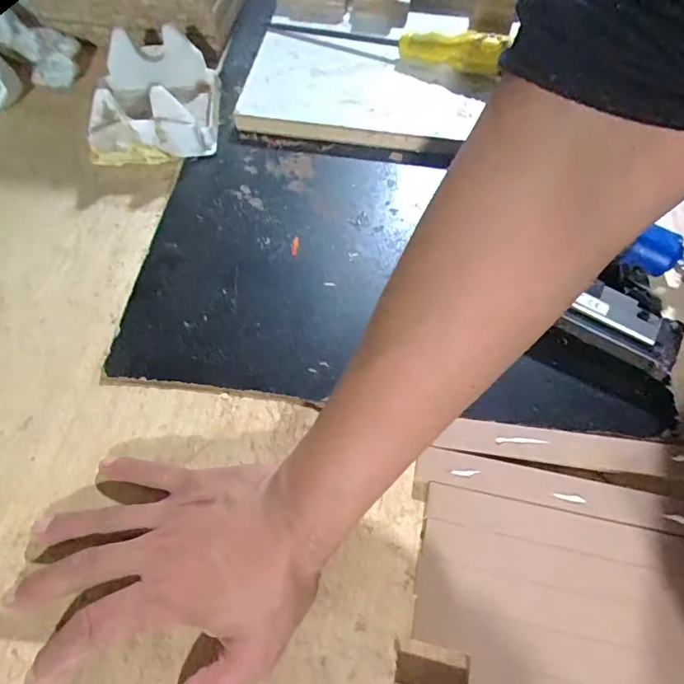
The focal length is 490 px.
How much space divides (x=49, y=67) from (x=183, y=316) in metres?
0.322

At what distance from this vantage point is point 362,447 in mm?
212

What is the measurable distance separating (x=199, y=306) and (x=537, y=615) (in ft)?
0.917

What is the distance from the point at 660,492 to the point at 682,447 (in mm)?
36

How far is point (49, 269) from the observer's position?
0.356 meters

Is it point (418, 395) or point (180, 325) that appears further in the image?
point (180, 325)

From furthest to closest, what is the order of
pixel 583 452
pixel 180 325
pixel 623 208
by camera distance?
pixel 180 325 > pixel 583 452 > pixel 623 208

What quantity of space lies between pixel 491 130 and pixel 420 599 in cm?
22.8

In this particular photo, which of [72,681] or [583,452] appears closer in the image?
[72,681]

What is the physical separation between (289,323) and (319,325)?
0.069 ft

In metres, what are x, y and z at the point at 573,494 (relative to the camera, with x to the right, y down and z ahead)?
(0.134, 0.089, 0.282)

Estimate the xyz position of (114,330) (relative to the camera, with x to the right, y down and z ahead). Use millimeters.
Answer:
(-159, -8, 338)

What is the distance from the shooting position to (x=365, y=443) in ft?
0.694

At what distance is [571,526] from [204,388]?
0.775 feet

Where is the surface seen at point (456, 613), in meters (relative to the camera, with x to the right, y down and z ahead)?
(0.060, 0.142, 0.253)

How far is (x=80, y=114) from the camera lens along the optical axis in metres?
0.438

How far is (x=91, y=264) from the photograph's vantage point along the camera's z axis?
363 mm

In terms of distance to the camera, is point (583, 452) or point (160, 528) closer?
point (160, 528)

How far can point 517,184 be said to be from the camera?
0.157 metres

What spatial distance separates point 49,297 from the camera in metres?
0.345

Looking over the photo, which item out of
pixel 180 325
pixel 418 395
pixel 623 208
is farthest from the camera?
pixel 180 325

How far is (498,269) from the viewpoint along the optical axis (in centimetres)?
16.7

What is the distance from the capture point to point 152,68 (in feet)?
1.437
